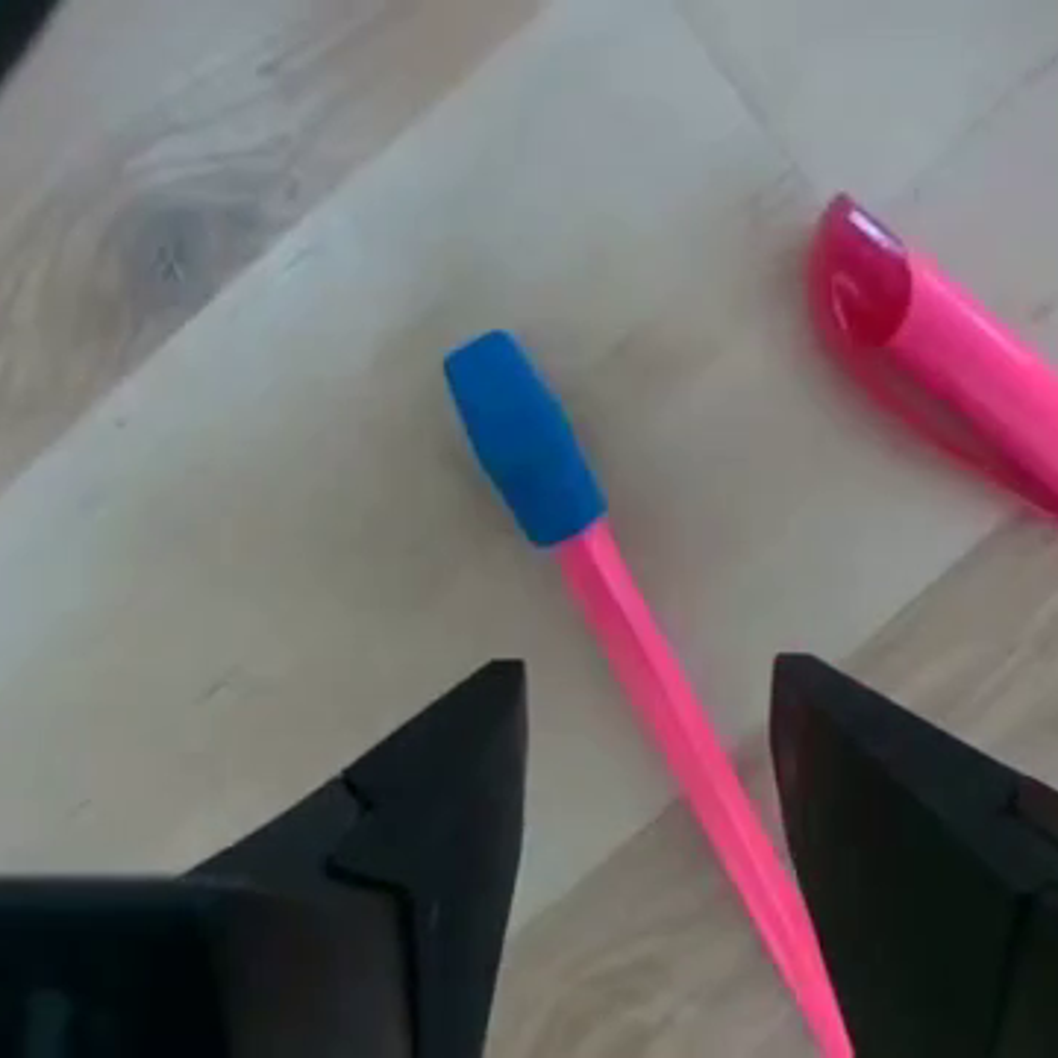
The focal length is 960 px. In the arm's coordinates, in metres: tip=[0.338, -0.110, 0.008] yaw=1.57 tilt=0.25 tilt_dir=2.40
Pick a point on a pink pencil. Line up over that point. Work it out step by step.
Pink pencil: at (633, 662)
Spot straight below the gripper: (633, 674)
Gap right in the picture ≈ 0.000 m
Gap up in the picture ≈ 0.002 m
Picture right, in the arm's axes = (cos(yaw), sin(yaw)) = (cos(1.57), sin(1.57)) = (0.001, 1.000)
Picture up, in the arm's axes = (-sin(yaw), cos(yaw)) = (-1.000, 0.001)
Move = gap right × picture right + gap up × picture up = 0.000 × (0.001, 1.000) + 0.002 × (-1.000, 0.001) = (-0.002, 0.000) m
Goal = tip + move = (0.338, -0.110) + (-0.002, 0.000) = (0.336, -0.110) m
Distance to move = √((-0.002)² + 0.000²) = 0.002 m
Lined up already (within 0.02 m)? 0.002 < 0.02, so yes
